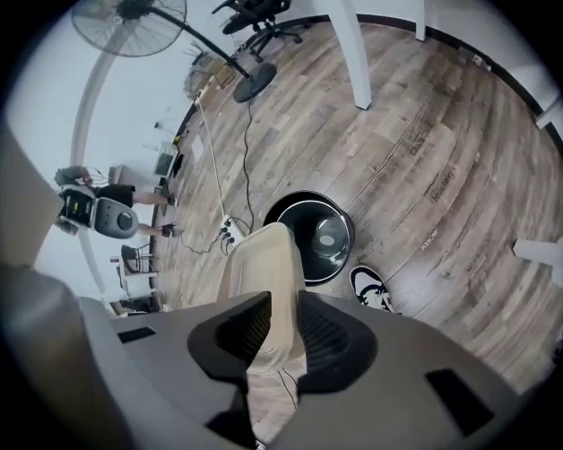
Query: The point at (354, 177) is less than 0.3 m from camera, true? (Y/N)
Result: N
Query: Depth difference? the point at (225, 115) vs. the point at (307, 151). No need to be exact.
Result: The point at (225, 115) is 0.39 m farther back.
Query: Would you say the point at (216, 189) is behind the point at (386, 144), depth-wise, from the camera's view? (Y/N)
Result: Y
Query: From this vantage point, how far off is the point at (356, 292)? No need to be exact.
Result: 0.44 m.
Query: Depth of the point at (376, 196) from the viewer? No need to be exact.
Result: The point at (376, 196) sits about 0.46 m away.
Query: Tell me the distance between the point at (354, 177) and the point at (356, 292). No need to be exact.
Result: It comes to 0.45 m.
